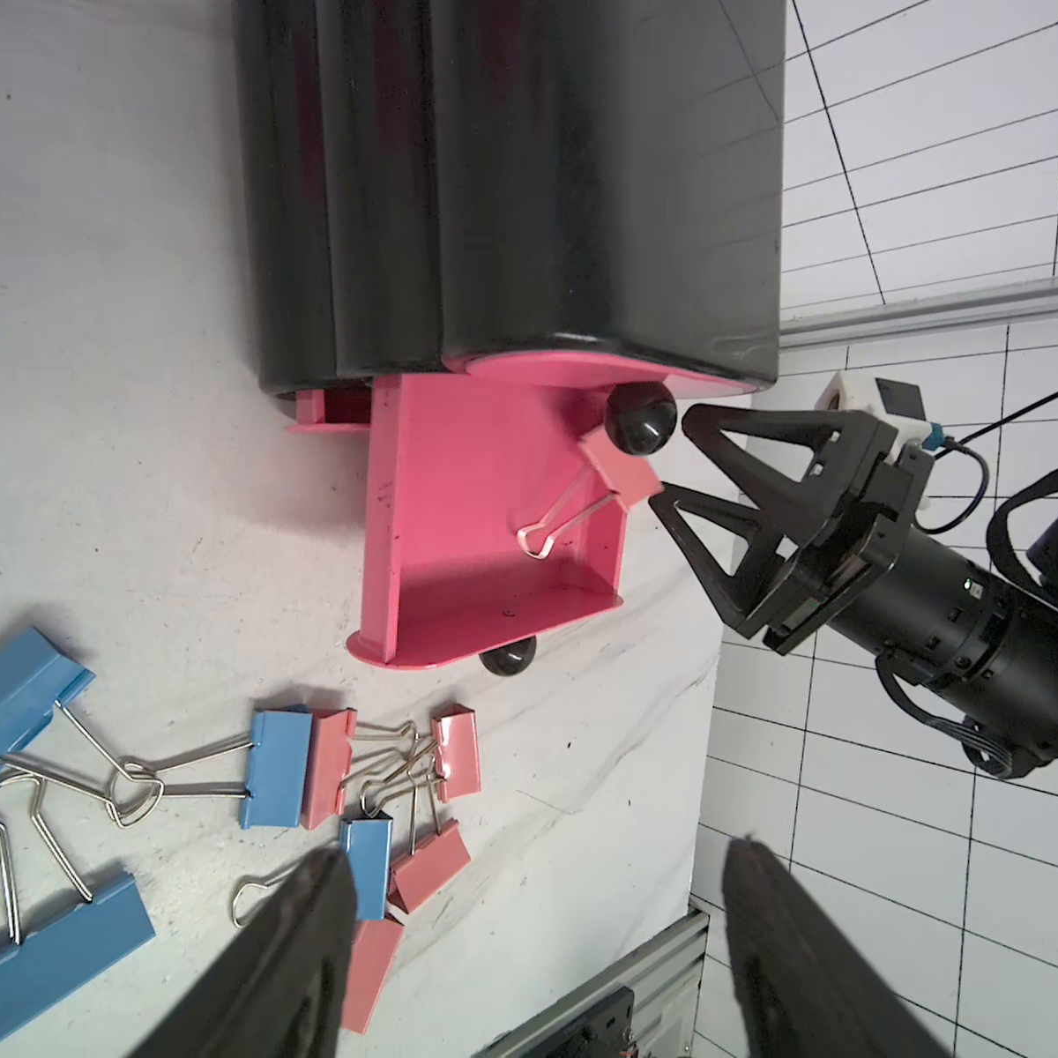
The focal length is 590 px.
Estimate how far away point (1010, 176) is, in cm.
53.5
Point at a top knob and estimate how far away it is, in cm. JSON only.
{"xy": [639, 420], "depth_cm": 24.2}
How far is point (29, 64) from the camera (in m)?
0.208
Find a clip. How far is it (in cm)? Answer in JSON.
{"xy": [619, 469], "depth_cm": 27.2}
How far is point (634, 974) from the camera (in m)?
0.584
